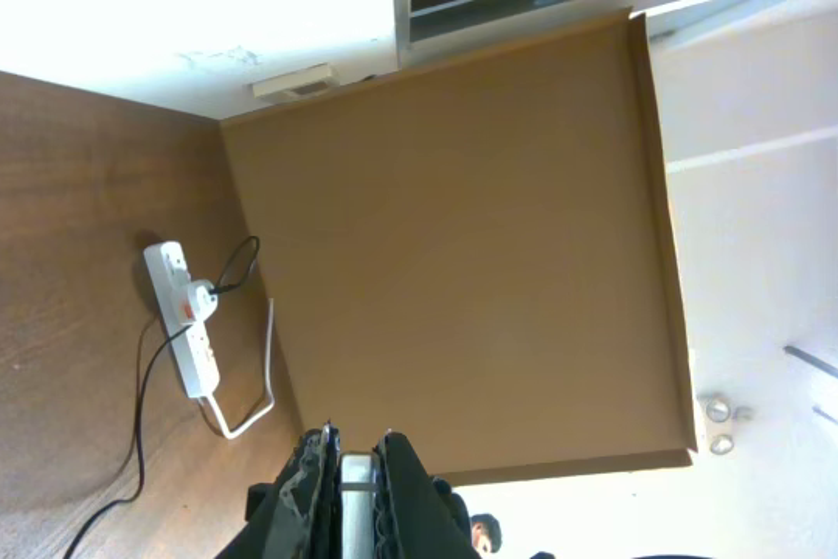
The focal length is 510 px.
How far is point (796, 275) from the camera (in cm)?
243.8
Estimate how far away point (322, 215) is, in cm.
100.4
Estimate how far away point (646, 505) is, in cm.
280.8
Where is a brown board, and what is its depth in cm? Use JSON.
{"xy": [452, 187], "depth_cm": 95.8}
